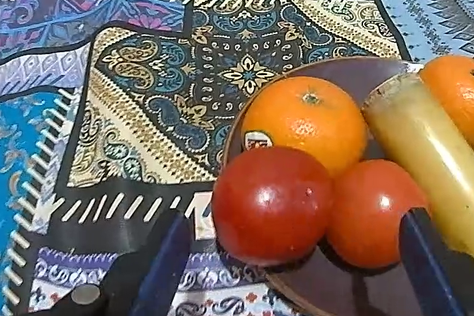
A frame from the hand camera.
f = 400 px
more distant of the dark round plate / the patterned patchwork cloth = the patterned patchwork cloth
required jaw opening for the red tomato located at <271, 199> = 4.4 cm
